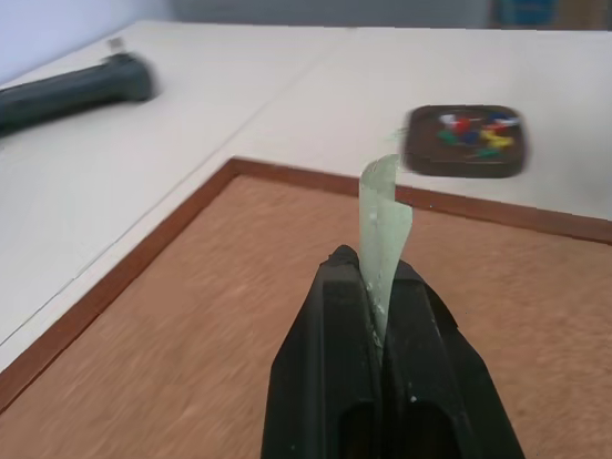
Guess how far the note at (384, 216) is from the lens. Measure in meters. 0.085 meters
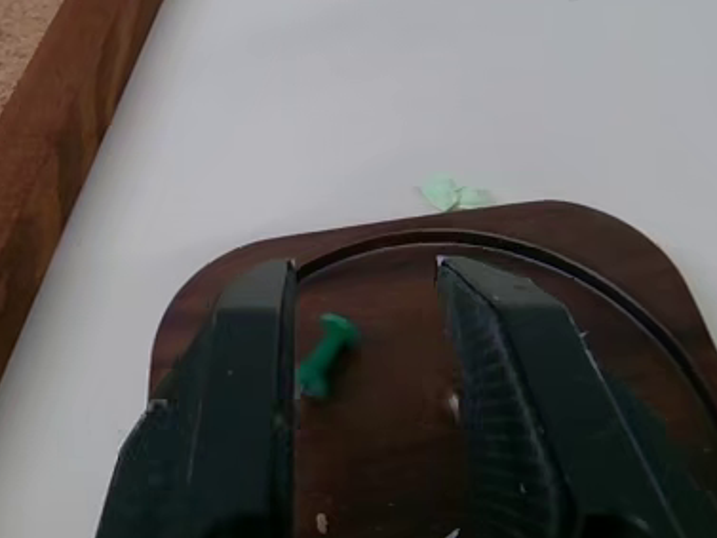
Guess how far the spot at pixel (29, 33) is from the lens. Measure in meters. 0.184 meters
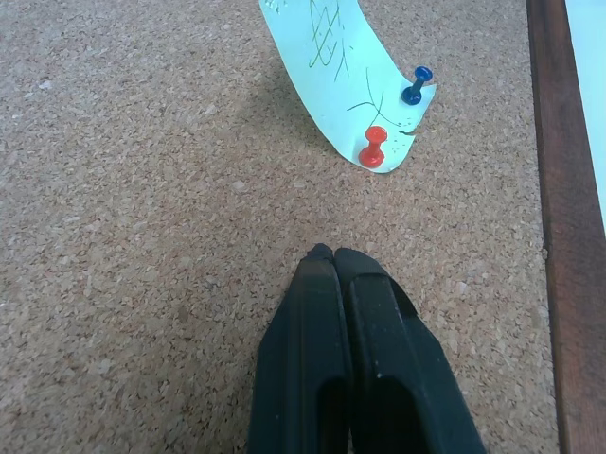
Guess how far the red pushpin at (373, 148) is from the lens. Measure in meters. 0.122 meters
